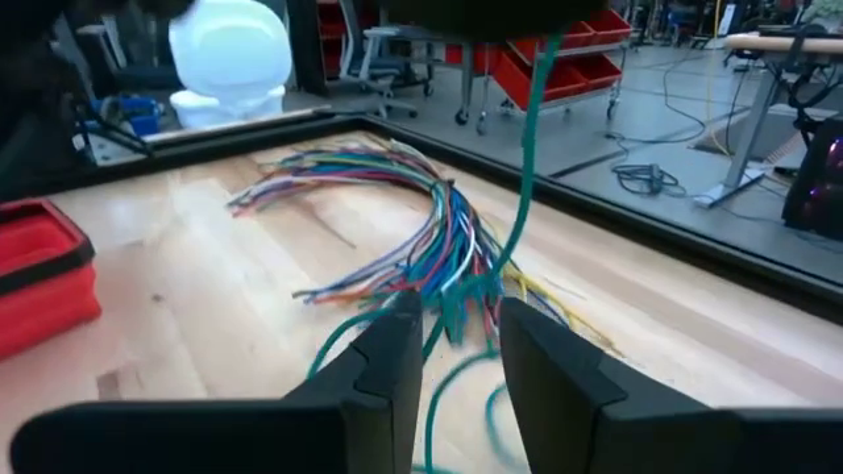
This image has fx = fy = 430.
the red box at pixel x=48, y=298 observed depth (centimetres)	24.2
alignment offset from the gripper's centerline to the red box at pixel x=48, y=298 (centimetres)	22.6 left, then 6.1 down
